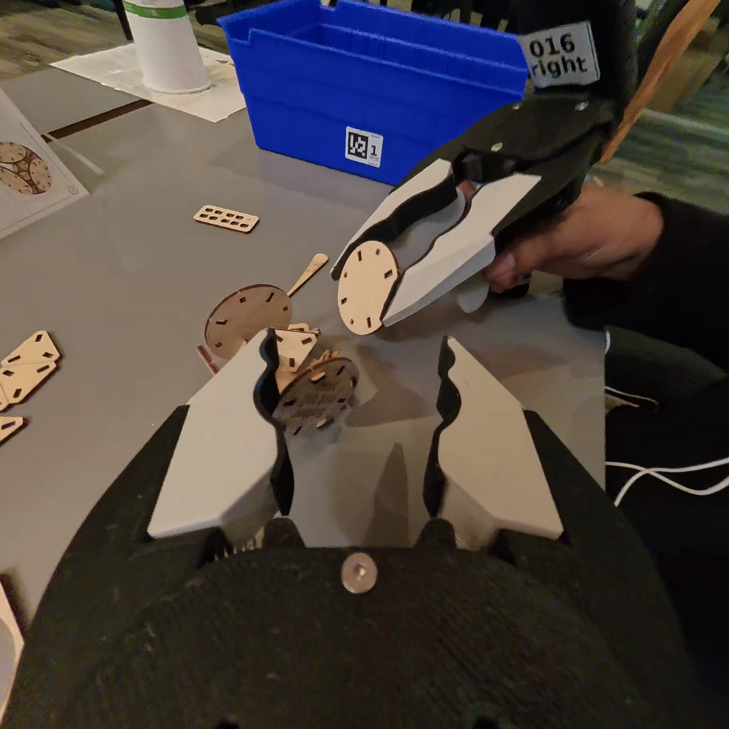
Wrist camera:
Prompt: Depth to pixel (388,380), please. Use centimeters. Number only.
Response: 20.9

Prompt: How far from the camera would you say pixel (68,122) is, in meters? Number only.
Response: 0.350

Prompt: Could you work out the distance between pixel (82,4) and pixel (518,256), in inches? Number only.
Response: 204.7

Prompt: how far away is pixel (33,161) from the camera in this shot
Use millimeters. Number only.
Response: 251

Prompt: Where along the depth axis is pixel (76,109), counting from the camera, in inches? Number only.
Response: 14.5

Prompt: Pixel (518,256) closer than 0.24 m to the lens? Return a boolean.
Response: true

